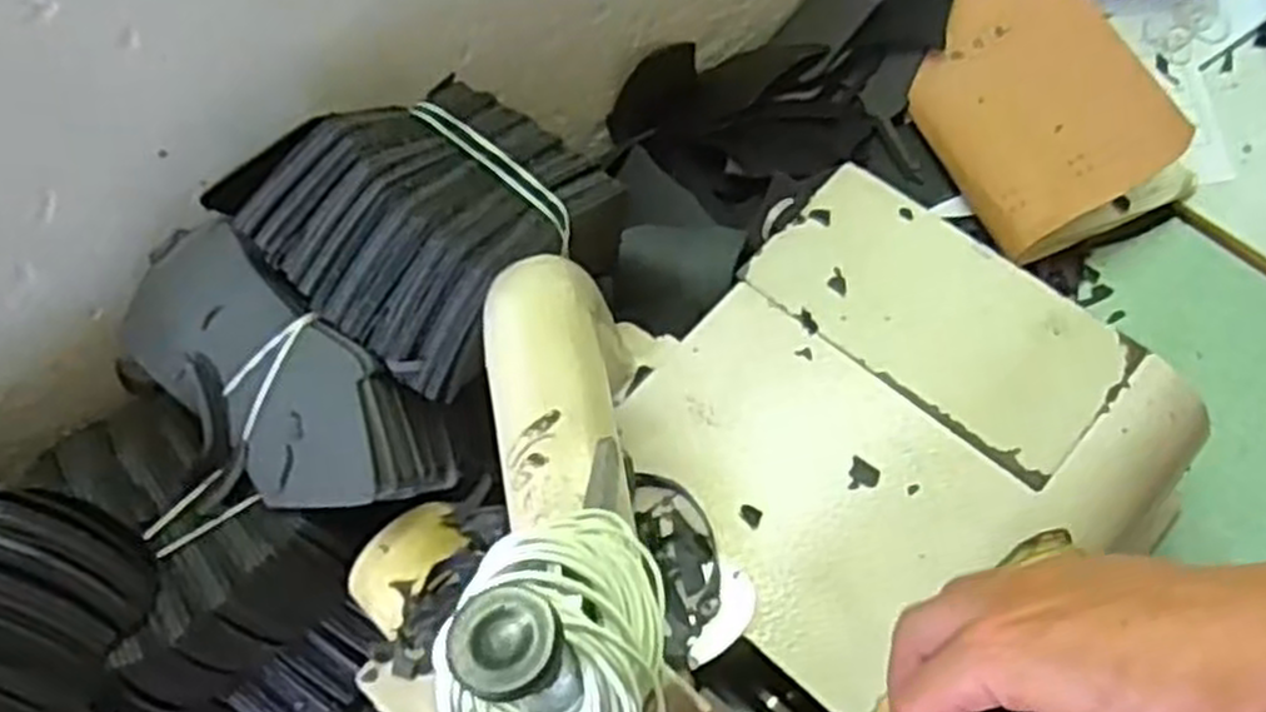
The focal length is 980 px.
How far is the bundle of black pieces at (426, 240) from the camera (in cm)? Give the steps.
Edges: (272, 161), (481, 373)
True span: about 13.4 cm
Apparent span = sqrt((481 - 272)^2 + (373 - 161)^2) = 298 px
Distance from the camera = focal length * true span / apparent span = 980 * 13.4 / 298 = 44.1 cm
